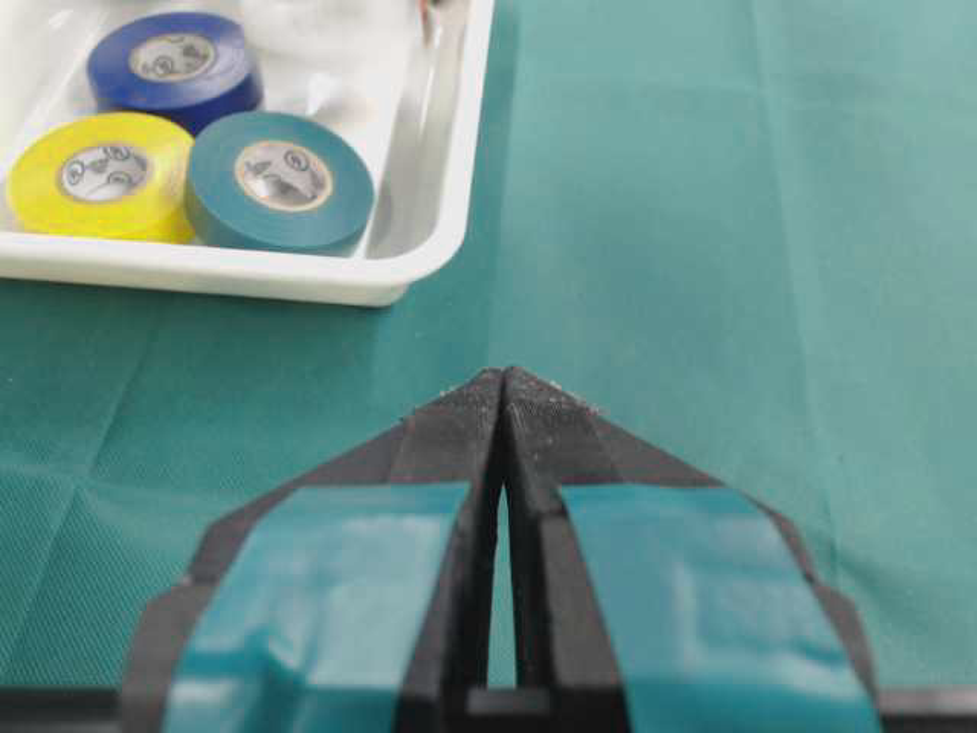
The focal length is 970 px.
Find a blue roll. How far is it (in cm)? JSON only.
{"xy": [180, 67], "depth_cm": 38.3}
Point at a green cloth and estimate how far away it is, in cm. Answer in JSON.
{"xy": [724, 228], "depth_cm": 36.8}
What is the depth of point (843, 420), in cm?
30.9
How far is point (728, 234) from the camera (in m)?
0.366
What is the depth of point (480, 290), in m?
0.340
